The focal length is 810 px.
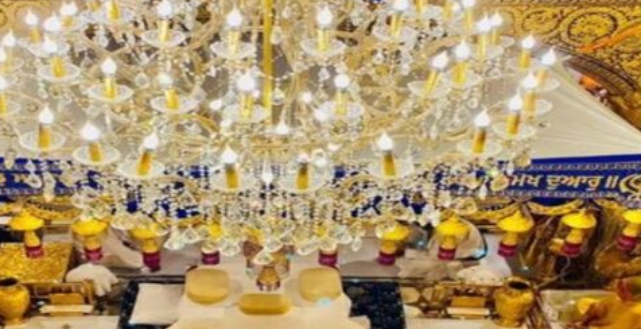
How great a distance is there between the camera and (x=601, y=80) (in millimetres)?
6763

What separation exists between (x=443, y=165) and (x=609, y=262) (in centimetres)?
421

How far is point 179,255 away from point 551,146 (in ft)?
13.0

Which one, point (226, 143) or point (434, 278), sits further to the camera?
point (434, 278)

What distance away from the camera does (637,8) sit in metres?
6.37

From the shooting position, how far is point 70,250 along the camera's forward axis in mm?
7772

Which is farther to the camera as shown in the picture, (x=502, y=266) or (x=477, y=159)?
(x=502, y=266)

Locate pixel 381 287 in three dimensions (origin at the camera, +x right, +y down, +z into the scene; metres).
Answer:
(0.55, 1.12, 7.29)

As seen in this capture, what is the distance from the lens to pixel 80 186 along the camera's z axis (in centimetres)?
396

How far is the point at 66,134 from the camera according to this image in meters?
3.58

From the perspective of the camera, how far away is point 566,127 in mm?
5430

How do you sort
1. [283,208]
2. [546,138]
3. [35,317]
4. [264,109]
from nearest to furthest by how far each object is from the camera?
[264,109] → [283,208] → [546,138] → [35,317]

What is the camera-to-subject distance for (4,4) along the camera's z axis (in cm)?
604

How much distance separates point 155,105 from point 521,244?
580cm

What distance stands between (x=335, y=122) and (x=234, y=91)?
66 centimetres

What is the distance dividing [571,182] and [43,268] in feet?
16.1

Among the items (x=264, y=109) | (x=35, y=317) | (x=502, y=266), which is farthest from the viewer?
(x=502, y=266)

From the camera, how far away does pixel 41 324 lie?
22.4ft

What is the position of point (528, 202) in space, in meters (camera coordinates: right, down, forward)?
(1.42, 0.27, 5.58)

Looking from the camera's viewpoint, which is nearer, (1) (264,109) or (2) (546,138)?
(1) (264,109)

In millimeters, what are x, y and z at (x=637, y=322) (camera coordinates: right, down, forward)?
(2587, 1298, 6668)

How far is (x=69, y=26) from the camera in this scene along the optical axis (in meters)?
3.86

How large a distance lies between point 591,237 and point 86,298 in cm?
476
